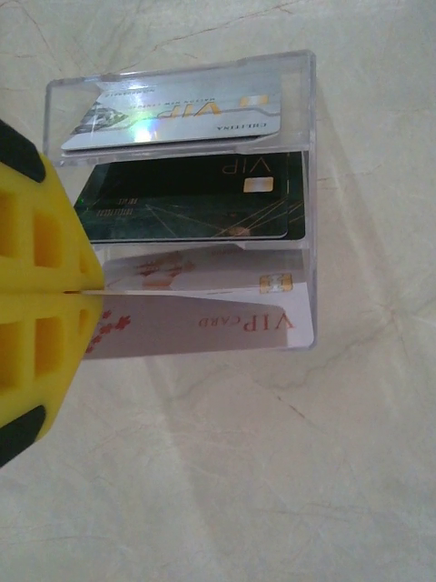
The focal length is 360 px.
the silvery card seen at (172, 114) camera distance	5.6 inches
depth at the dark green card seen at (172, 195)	5.3 inches
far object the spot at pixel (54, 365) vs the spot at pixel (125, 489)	The spot at pixel (125, 489)
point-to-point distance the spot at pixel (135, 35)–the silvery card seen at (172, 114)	2.7 inches
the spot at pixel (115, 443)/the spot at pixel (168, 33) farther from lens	The spot at pixel (115, 443)
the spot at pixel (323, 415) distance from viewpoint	7.1 inches
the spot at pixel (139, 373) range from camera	7.8 inches
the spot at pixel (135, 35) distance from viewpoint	6.9 inches
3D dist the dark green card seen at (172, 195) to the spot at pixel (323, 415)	5.1 inches
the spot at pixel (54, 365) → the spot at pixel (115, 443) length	6.2 inches
